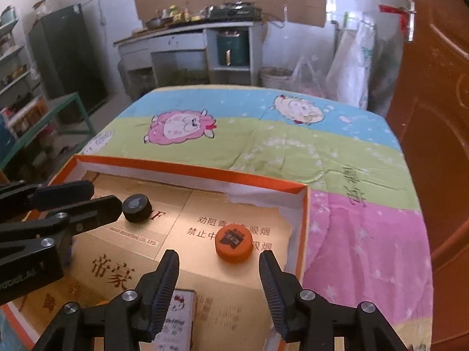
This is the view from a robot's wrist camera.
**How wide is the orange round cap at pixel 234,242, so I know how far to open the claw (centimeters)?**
2.9cm.

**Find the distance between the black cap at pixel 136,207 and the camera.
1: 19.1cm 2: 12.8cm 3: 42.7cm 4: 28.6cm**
1

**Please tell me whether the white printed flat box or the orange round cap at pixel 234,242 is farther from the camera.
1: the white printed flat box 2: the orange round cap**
2

